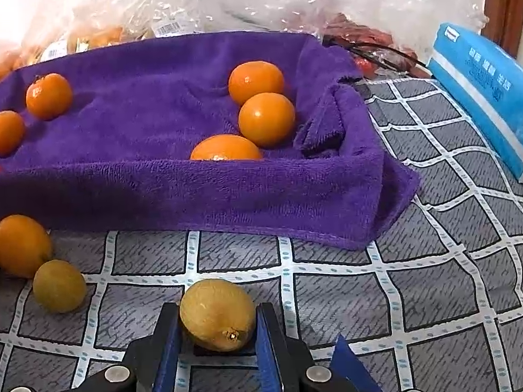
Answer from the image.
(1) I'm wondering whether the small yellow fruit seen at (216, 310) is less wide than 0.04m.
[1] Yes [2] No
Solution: [1] Yes
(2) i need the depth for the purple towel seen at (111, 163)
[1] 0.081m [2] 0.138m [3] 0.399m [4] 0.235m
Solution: [2] 0.138m
